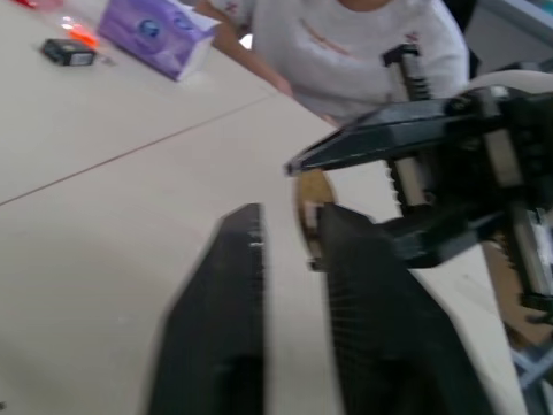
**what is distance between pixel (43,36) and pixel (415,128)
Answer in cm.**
45.1 centimeters

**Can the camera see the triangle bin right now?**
No

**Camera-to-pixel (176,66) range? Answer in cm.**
53.4 centimeters

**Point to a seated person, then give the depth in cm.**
(339,9), 89.1 centimeters

